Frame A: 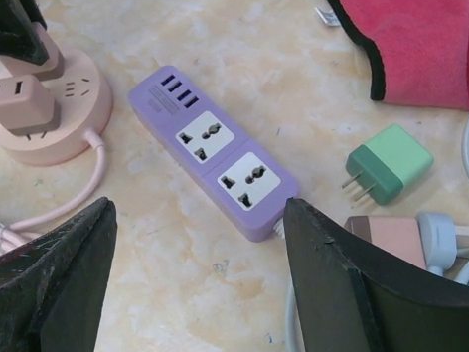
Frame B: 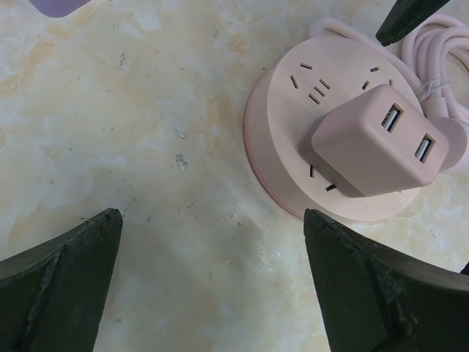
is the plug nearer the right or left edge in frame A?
Right.
